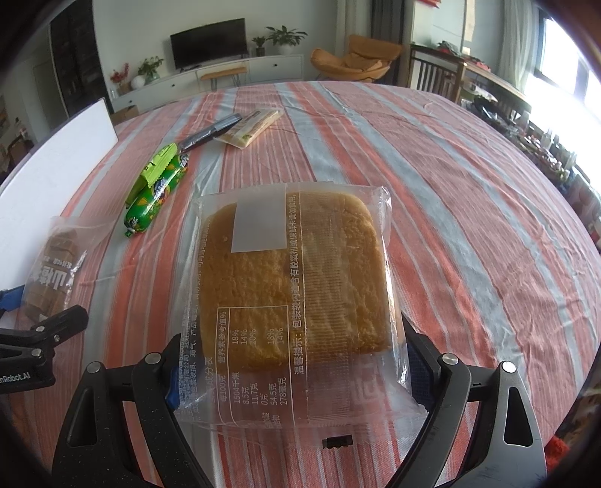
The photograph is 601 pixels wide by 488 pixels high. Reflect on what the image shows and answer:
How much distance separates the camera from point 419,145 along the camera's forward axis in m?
0.24

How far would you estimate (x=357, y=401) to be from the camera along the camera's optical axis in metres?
0.07

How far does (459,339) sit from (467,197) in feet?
0.49

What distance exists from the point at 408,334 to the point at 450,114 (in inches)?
20.64

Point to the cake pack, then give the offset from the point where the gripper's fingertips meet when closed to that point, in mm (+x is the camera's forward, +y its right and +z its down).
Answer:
(297, 278), offset (-46, -1, -26)

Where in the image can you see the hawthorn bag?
[53,270]

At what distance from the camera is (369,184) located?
18.7 cm

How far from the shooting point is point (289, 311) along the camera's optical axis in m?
0.08

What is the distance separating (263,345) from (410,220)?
14.3cm

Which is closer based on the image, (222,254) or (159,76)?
(222,254)

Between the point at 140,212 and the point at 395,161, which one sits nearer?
the point at 140,212

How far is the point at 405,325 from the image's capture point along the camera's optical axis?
88mm

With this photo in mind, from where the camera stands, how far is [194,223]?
16.3 cm

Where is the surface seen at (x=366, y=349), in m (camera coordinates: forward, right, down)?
(0.071, 0.024, 0.035)

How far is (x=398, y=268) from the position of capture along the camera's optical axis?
0.446ft

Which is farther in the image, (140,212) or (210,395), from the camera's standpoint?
(140,212)

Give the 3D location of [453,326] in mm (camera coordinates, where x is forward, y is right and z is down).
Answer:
(108, 92, 47)

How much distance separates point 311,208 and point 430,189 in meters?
0.15

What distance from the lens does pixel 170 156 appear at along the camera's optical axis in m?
0.17
